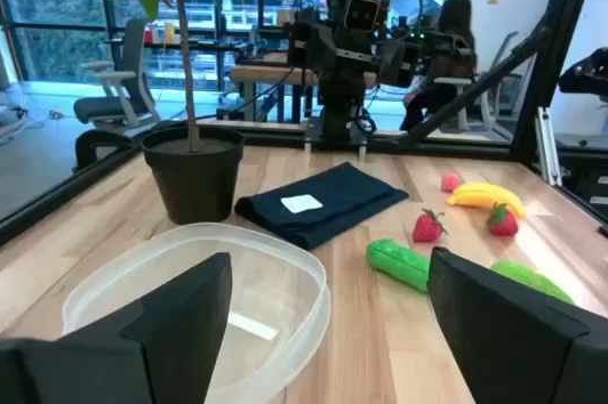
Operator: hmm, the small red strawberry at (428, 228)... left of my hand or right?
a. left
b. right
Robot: b
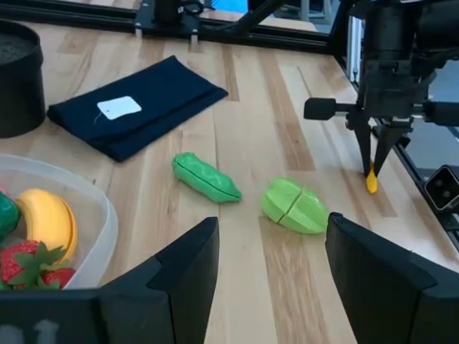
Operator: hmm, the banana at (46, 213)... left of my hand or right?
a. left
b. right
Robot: a
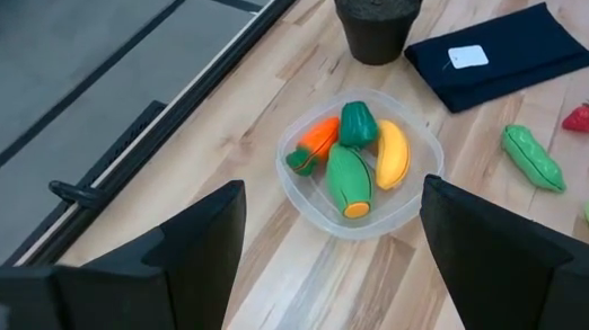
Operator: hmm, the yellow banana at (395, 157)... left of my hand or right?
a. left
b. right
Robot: b
